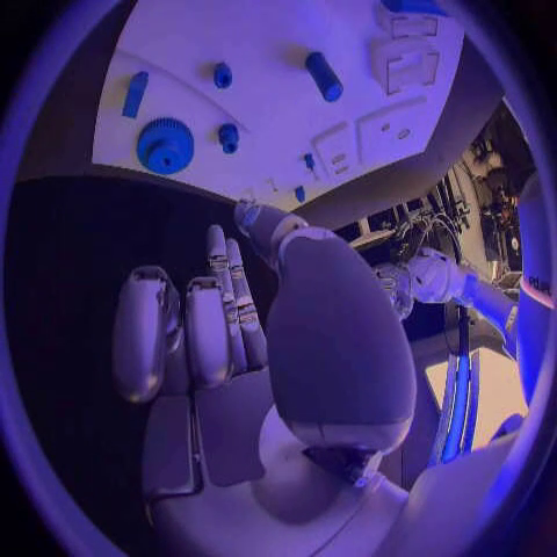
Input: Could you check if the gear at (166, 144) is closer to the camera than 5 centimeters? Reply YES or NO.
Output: NO
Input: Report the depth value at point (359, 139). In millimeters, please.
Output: approx. 173 millimeters
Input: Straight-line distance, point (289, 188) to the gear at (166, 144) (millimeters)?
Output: approx. 228 millimeters
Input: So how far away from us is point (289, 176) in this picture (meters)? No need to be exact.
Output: approx. 0.25 meters
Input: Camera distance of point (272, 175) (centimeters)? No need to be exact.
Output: approx. 23 centimeters
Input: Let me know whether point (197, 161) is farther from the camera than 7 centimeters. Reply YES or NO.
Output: YES
